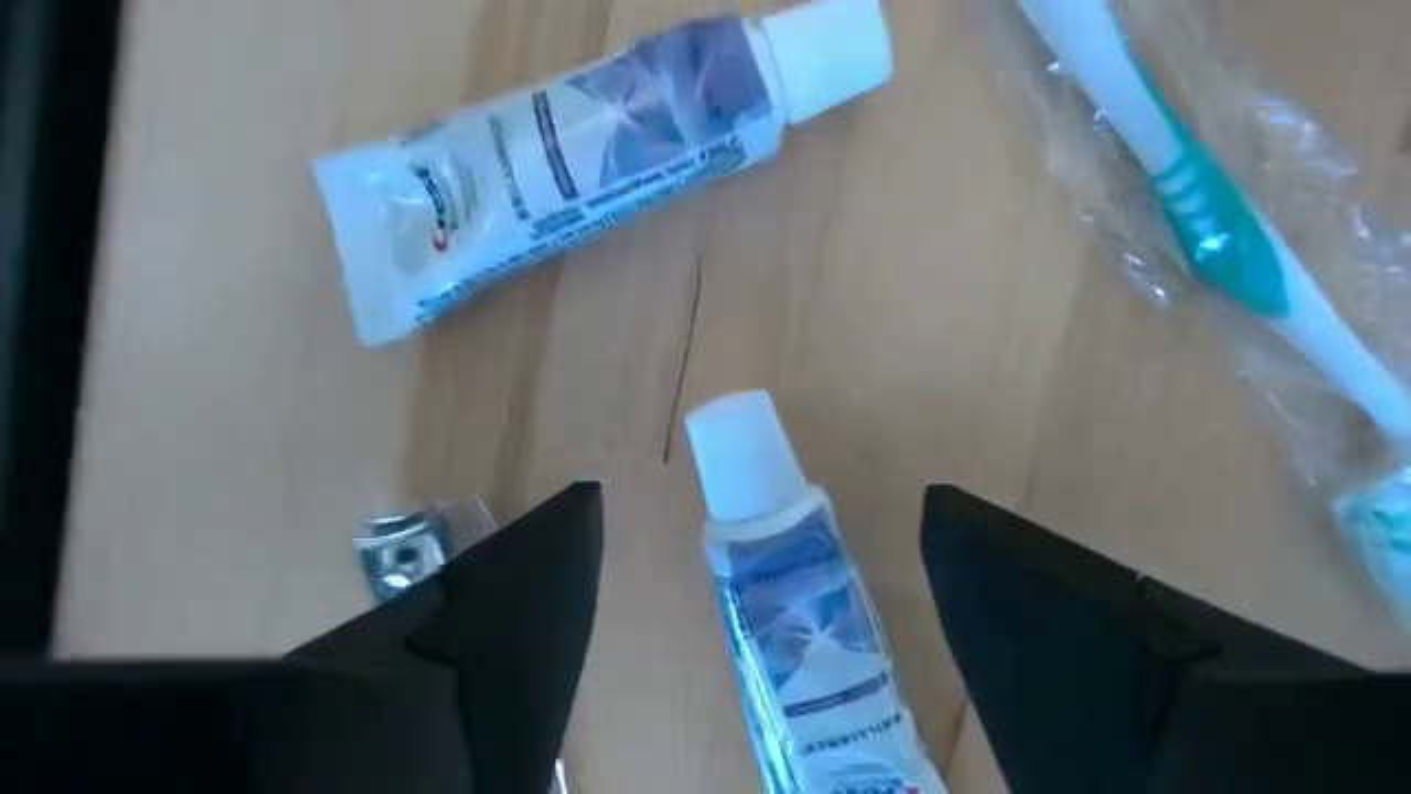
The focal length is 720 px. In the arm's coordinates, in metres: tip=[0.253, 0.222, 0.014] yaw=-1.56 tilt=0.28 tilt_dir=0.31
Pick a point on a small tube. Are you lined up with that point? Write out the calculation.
Small tube: at (785, 585)
Going straight down, the gripper lands at: (771, 502)
Error right in the picture ≈ 0.002 m
Error up in the picture ≈ -0.013 m
Picture right, in the arm's axes = (cos(yaw), sin(yaw)) = (cos(-1.56), sin(-1.56)) = (0.011, -1.000)
Picture up, in the arm's axes = (-sin(yaw), cos(yaw)) = (1.000, 0.011)
Move = error right · picture right + error up · picture up = 0.002 · (0.011, -1.000) + (-0.013) · (1.000, 0.011) = (-0.013, -0.002) m
Goal = tip + move = (0.253, 0.222) + (-0.013, -0.002) = (0.240, 0.220) m
Distance to move = √((-0.013)² + (-0.002)²) = 0.013 m
Lined up (within 0.02 m)? 0.013 < 0.02, so yes
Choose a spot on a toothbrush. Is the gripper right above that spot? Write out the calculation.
Toothbrush: at (1202, 221)
Going straight down, the gripper lands at: (771, 502)
Error right in the picture ≈ 0.070 m
Error up in the picture ≈ 0.046 m
Picture right, in the arm's axes = (cos(yaw), sin(yaw)) = (cos(-1.56), sin(-1.56)) = (0.011, -1.000)
Picture up, in the arm's axes = (-sin(yaw), cos(yaw)) = (1.000, 0.011)
Move = error right · picture right + error up · picture up = 0.070 · (0.011, -1.000) + 0.046 · (1.000, 0.011) = (0.047, -0.069) m
Goal = tip + move = (0.253, 0.222) + (0.047, -0.069) = (0.300, 0.153) m
Distance to move = √(0.047² + (-0.069)²) = 0.083 m
Lined up (within 0.02 m)? 0.083 ≥ 0.02, so no
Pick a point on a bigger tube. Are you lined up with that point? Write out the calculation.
Bigger tube: at (596, 144)
Going straight down, the gripper lands at: (771, 502)
Error right in the picture ≈ -0.028 m
Error up in the picture ≈ 0.057 m
Picture right, in the arm's axes = (cos(yaw), sin(yaw)) = (cos(-1.56), sin(-1.56)) = (0.011, -1.000)
Picture up, in the arm's axes = (-sin(yaw), cos(yaw)) = (1.000, 0.011)
Move = error right · picture right + error up · picture up = -0.028 · (0.011, -1.000) + 0.057 · (1.000, 0.011) = (0.057, 0.029) m
Goal = tip + move = (0.253, 0.222) + (0.057, 0.029) = (0.310, 0.251) m
Distance to move = √(0.057² + 0.029²) = 0.064 m
Lined up (within 0.02 m)? 0.064 ≥ 0.02, so no
